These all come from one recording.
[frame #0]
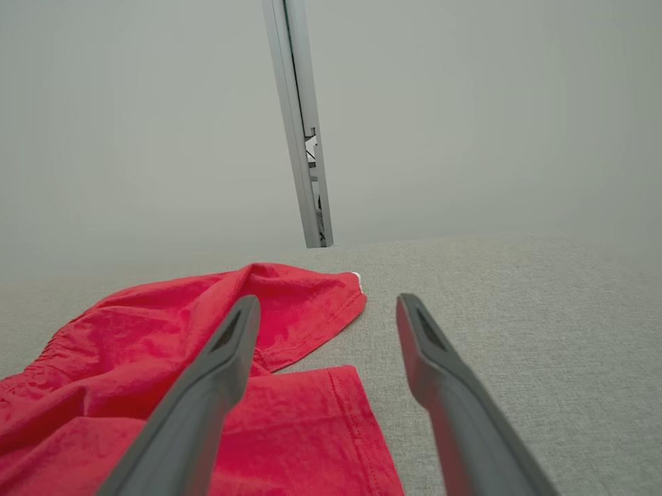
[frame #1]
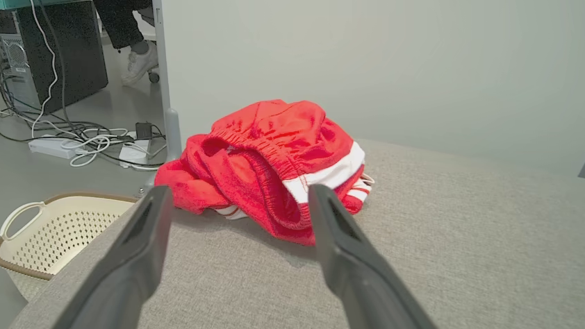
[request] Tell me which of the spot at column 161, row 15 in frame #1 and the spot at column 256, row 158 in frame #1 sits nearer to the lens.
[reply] The spot at column 256, row 158 in frame #1
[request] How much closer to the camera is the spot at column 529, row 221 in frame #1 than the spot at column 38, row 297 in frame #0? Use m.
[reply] 0.094 meters
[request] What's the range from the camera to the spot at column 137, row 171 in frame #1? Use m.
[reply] Roughly 1.113 meters
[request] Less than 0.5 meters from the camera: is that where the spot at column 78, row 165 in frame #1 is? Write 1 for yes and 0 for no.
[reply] 0
